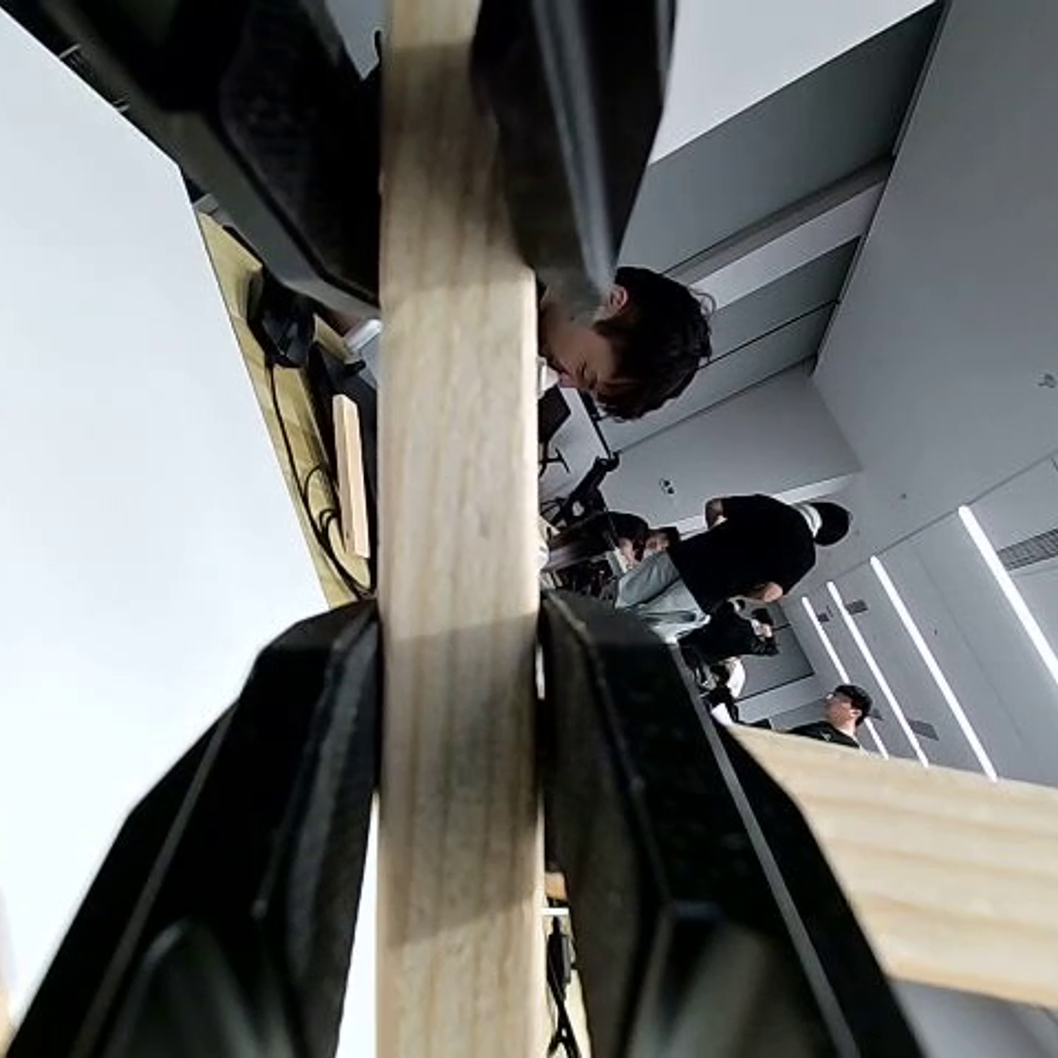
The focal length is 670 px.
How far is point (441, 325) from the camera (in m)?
0.09
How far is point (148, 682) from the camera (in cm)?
27.2
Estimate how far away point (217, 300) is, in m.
0.48
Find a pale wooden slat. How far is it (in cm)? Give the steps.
Location: (461, 860)
Opposite edges: (382, 529), (536, 529)
Apparent size = 536 - 382 = 154 px
Physical size ≈ 2.1 cm
Depth = focal length · physical size / apparent size = 670 · 2.1 / 154 = 9.1 cm
